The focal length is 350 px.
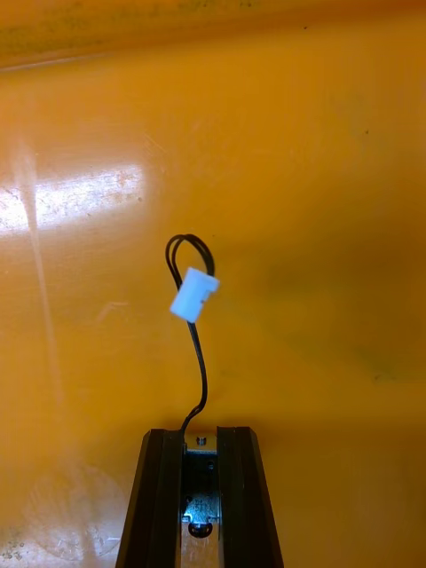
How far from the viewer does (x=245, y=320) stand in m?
0.103

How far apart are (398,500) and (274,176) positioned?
0.347 ft

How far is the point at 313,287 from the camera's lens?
10.2cm

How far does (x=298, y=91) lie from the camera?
9.8 centimetres

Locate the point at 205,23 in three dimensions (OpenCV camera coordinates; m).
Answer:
(0.000, -0.070, 0.096)

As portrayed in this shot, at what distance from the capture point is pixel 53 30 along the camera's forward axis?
96 millimetres

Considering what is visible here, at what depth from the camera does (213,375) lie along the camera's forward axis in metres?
0.104

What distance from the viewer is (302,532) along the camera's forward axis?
107 millimetres

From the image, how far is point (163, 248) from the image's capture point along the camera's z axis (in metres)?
0.101

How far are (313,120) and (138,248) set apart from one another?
0.062m

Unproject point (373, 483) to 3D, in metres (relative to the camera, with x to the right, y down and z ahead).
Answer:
(0.052, 0.064, 0.106)

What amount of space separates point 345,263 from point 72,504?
0.111 m

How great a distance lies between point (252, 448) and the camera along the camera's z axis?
9.2cm

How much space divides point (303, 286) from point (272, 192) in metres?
0.029
